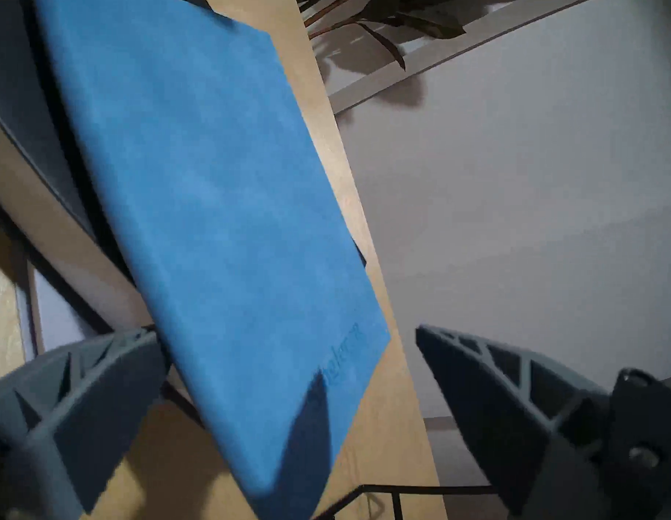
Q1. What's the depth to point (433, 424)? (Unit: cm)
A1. 153.5

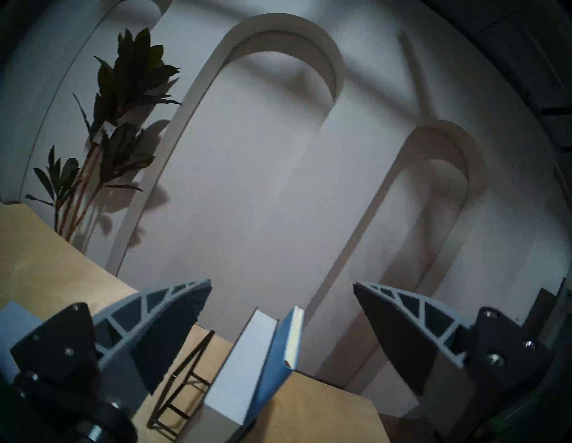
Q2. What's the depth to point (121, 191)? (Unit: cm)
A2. 123.4

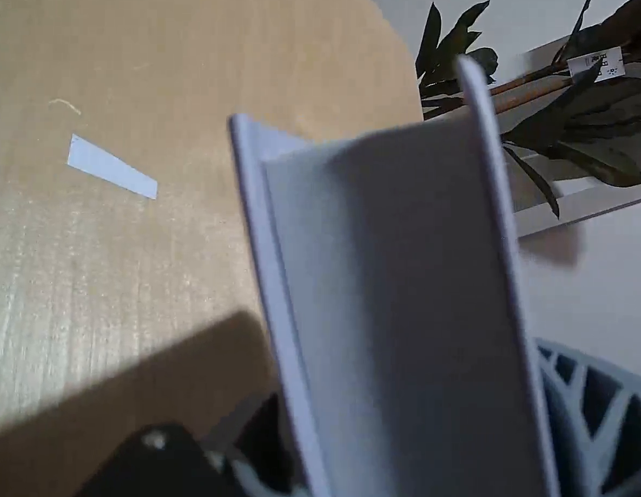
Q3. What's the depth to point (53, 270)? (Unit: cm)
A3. 21.2

